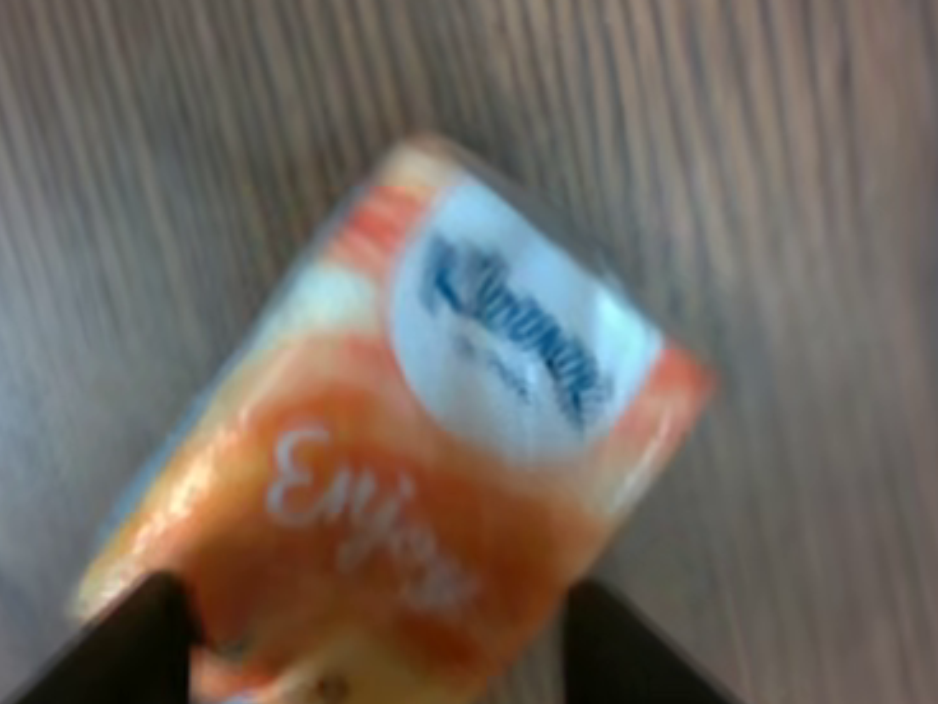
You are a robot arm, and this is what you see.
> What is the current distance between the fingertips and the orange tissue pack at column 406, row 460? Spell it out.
two centimetres
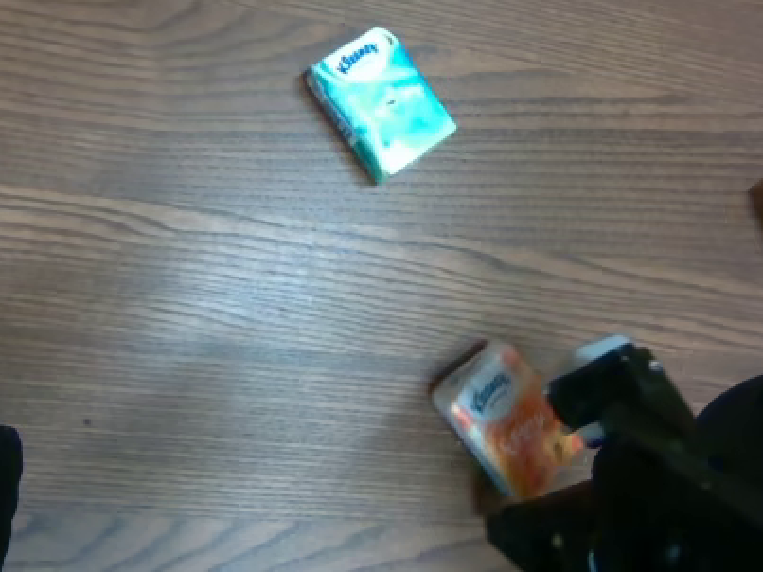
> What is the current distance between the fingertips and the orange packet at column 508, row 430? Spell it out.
twenty-seven centimetres
